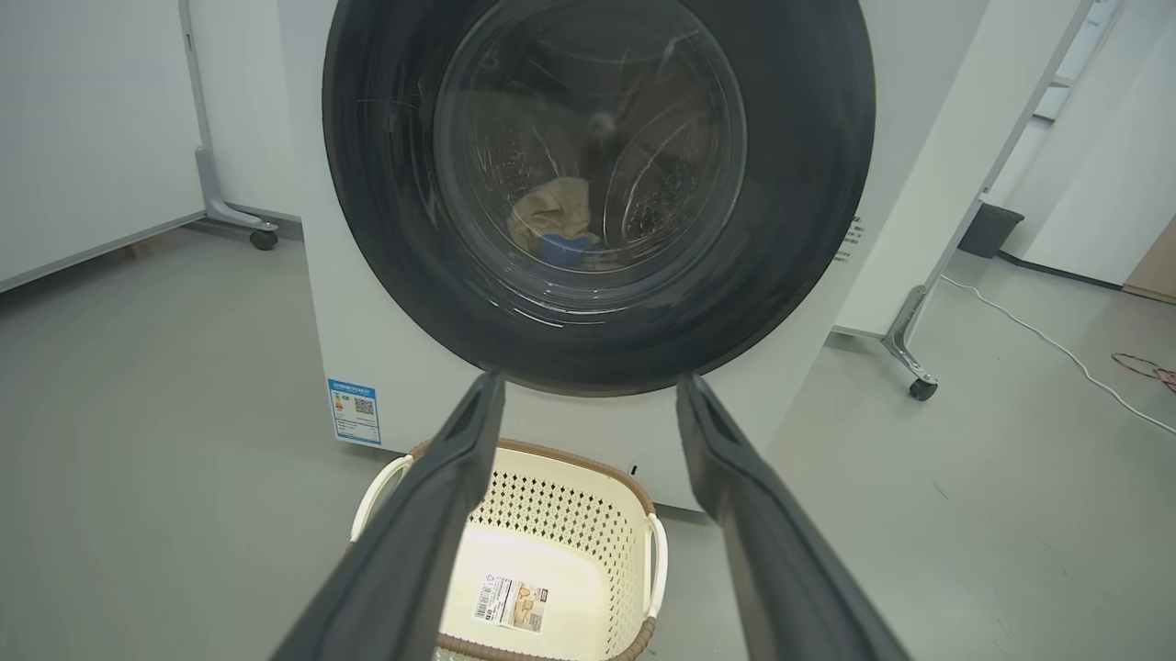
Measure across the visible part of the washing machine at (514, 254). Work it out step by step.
Real size ≈ 57.8 cm
Endpoints: (307, 254), (864, 254)
Size in the image = 864 - 307 = 557 px
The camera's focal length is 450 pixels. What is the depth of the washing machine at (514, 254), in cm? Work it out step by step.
Distance from the camera = focal length · real size / size in the image = 450 · 57.8 / 557 = 46.7 cm
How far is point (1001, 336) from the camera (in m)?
1.606
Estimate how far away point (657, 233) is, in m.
0.469
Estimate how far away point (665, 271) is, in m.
0.472
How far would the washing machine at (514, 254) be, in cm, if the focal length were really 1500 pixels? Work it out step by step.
Distance from the camera = focal length · real size / size in the image = 1500 · 57.8 / 557 = 155.7 cm
